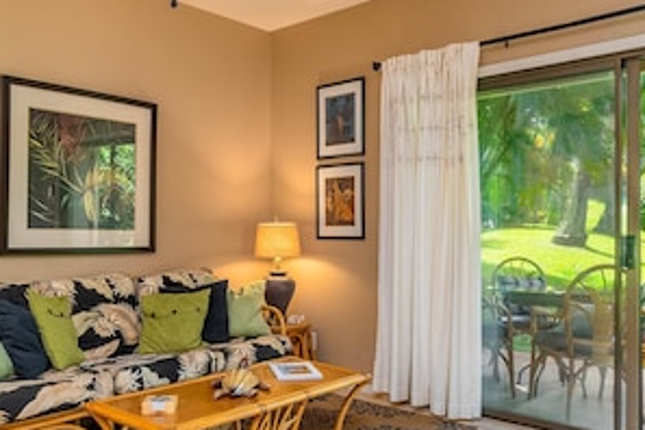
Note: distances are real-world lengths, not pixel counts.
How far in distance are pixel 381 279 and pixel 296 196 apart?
111 centimetres

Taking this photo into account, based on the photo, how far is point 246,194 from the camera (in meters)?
4.86

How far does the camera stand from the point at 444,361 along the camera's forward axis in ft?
12.4

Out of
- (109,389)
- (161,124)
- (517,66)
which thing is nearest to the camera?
(109,389)

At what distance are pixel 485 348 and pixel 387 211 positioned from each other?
1069 millimetres

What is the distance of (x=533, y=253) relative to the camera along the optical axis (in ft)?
12.0

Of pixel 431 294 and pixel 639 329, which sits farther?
pixel 431 294

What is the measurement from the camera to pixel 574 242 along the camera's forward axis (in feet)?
11.4

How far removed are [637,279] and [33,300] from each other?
3.22 m

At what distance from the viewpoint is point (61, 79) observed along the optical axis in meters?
3.76

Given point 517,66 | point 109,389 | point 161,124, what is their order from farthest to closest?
point 161,124, point 517,66, point 109,389

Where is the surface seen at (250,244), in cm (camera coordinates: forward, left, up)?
(489, 58, -24)

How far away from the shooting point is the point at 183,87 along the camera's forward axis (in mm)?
4445

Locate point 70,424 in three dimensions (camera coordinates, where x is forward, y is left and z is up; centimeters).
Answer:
(285, 120, -100)

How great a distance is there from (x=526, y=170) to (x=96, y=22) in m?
2.84

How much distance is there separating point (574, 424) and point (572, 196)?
1.28 m

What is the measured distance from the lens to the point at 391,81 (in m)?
4.09

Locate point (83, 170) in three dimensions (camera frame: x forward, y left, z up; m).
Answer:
(3.83, 1.51, 0.27)

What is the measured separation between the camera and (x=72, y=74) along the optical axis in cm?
381

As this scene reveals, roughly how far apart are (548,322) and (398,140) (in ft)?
4.77

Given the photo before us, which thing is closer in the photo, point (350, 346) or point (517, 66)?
point (517, 66)

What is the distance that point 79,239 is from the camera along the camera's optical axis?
3798 millimetres

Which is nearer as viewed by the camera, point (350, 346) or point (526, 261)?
point (526, 261)
